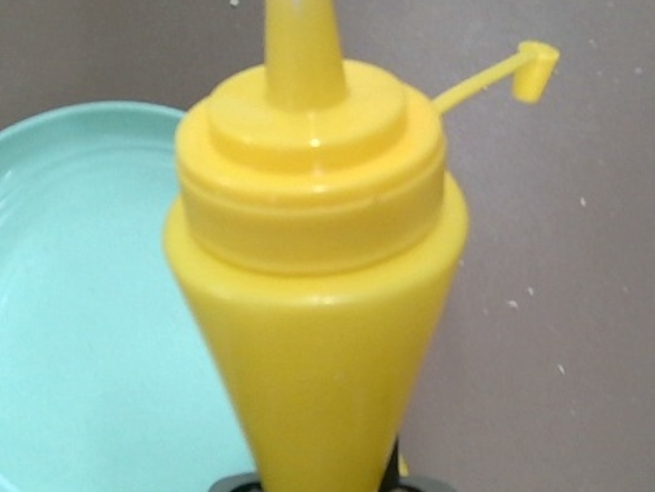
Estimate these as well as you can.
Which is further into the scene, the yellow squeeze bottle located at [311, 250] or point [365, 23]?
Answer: point [365, 23]
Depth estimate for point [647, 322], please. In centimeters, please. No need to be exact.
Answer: 27 centimeters
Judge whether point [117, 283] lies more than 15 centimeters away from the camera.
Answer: yep
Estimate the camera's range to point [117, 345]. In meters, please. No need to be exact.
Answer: 0.29 meters
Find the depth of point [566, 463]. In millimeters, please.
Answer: 264 millimeters
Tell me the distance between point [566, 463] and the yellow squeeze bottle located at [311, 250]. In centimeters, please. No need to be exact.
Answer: 23 centimeters
